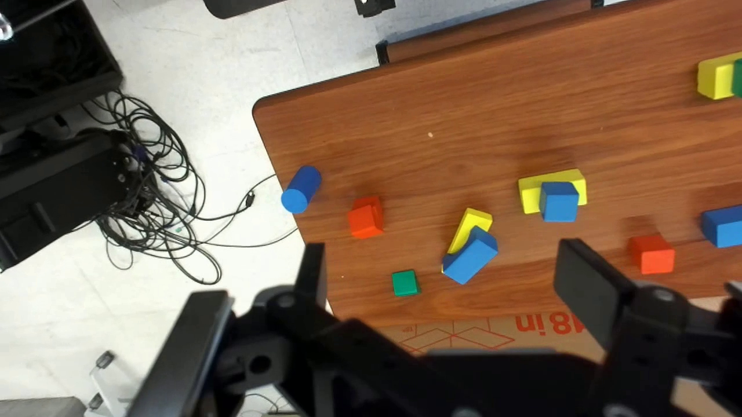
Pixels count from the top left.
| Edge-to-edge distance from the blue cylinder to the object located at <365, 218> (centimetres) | 5cm |
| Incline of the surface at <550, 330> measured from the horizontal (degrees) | 86° |
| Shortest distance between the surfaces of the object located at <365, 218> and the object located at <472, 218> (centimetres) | 8cm |
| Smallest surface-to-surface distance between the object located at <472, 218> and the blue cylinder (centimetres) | 16cm |
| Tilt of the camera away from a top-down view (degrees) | 32° |
